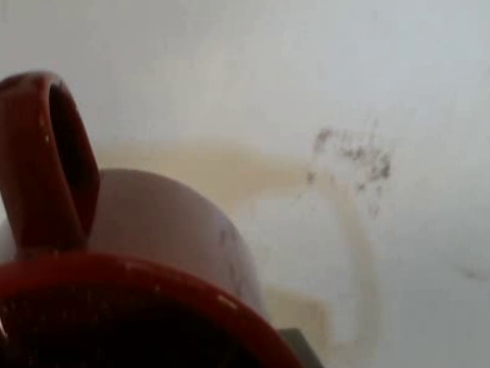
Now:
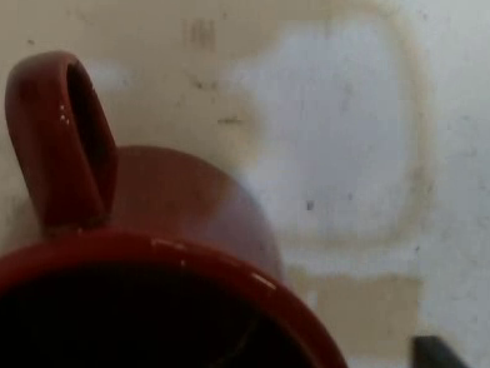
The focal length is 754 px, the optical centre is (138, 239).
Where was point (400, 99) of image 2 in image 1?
[297, 259]
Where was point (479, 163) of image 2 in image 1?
[351, 304]
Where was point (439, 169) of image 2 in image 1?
[325, 306]
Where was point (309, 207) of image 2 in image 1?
hidden
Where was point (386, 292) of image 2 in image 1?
out of view
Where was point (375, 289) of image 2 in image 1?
out of view
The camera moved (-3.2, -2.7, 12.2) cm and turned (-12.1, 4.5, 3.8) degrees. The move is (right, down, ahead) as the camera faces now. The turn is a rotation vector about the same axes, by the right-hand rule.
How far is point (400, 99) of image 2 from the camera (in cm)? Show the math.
In image 1: (297, 259)
Lens distortion: small
With the camera's turn undone = (297, 259) rotated by (12.1, -4.5, -3.8) degrees = (234, 90)
Parallax in x = 234 - 400 = -166 px
Pixels from centre = 234 - 138 = 96 px
Depth = (focal length × move right - pixels from centre × move ahead) / parallax = (754 × (-3.2) - 96 × 12.2) / (-166) = (-2412.8 - 1171.2) / (-166) = -3584 / (-166) = 21.6 cm
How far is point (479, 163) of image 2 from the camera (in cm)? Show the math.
In image 1: (351, 304)
Lens distortion: small
With the camera's turn undone = (351, 304) rotated by (12.1, -4.5, -3.8) degrees = (288, 132)
Parallax in x = 288 - 479 = -191 px
Pixels from centre = 288 - 138 = 150 px
Depth = (focal length × move right - pixels from centre × move ahead) / parallax = (754 × (-3.2) - 150 × 12.2) / (-191) = (-2412.8 - 1830) / (-191) = -4242.8 / (-191) = 22.2 cm
